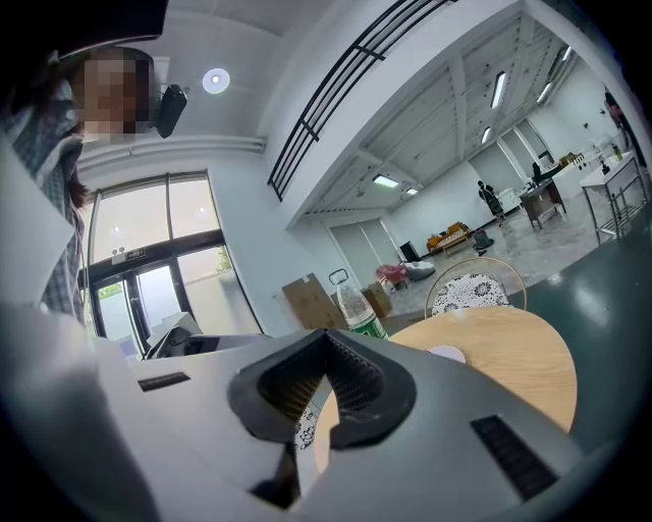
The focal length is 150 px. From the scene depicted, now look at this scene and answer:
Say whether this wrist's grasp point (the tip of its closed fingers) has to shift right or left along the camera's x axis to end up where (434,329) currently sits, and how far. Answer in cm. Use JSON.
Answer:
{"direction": "right", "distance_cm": 34.5}

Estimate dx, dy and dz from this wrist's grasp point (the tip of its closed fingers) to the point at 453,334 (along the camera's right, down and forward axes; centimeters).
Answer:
(35.4, 16.2, 21.4)

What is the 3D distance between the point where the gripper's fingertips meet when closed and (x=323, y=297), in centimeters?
252.5

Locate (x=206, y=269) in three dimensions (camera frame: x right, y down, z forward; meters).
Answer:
(-2.021, 0.234, 2.208)

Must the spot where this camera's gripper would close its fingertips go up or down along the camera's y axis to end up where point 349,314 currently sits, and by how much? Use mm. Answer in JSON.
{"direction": "down", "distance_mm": 111}

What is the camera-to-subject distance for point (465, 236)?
139.49 inches

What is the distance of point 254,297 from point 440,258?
5.277m

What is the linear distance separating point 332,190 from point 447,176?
170.63 inches

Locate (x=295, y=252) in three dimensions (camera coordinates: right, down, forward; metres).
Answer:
(-0.594, -0.068, 2.968)

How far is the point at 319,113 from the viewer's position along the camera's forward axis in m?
1.898

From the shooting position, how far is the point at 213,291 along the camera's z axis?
215.1 centimetres

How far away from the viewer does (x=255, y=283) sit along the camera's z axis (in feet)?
7.653

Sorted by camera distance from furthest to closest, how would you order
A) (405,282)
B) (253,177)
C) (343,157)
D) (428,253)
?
(428,253), (405,282), (253,177), (343,157)

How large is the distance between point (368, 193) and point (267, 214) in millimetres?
2595

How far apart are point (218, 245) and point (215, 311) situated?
1138mm

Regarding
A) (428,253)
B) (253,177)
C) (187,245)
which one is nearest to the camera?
(187,245)

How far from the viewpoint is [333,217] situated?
4.046 m

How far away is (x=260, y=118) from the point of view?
255.4 centimetres

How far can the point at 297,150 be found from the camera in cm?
234.7

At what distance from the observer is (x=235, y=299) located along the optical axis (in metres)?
2.292

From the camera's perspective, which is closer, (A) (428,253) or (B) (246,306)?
(B) (246,306)

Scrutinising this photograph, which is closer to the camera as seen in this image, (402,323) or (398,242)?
(402,323)

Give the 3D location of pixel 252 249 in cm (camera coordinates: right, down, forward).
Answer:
(-128.5, -11.3, 251.5)

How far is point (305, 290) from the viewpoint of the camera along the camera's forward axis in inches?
96.81

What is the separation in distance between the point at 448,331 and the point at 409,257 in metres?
5.744

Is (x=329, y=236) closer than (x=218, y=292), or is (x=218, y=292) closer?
(x=218, y=292)

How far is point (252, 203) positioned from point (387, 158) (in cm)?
270.5
